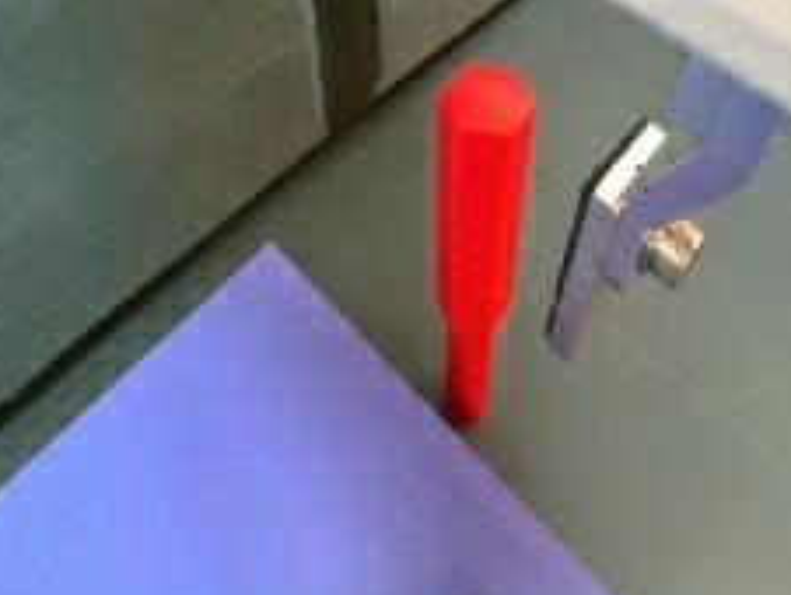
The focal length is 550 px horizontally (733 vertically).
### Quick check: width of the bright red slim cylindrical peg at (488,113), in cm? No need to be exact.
2

